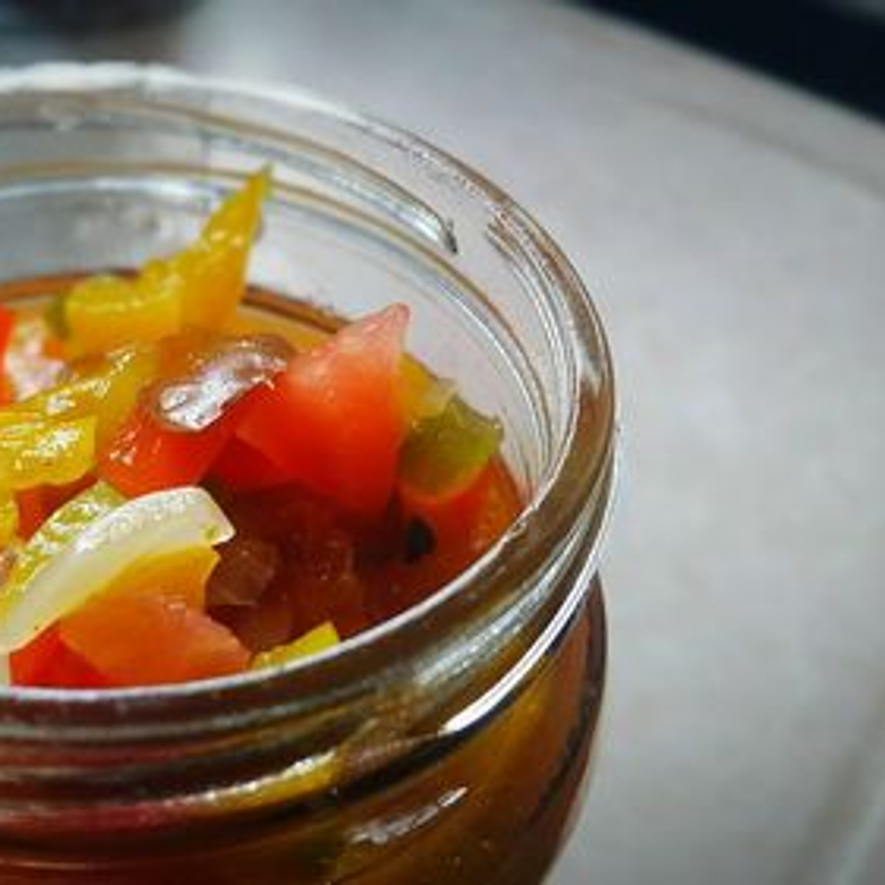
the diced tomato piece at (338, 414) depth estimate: 23.1 cm
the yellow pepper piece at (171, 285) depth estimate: 24.8 cm
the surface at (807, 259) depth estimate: 35.3 cm
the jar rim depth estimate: 20.2 cm
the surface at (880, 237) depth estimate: 35.7 cm
